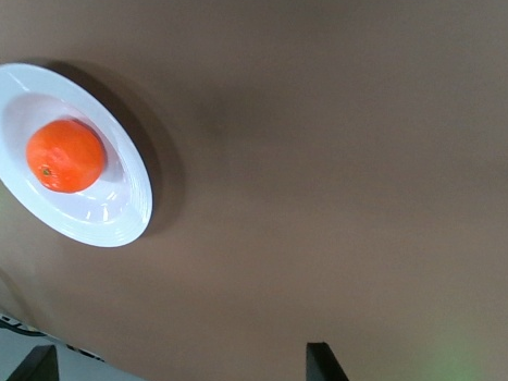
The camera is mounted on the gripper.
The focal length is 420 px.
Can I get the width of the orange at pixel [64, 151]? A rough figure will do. 7 cm.
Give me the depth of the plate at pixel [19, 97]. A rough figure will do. 42 cm.
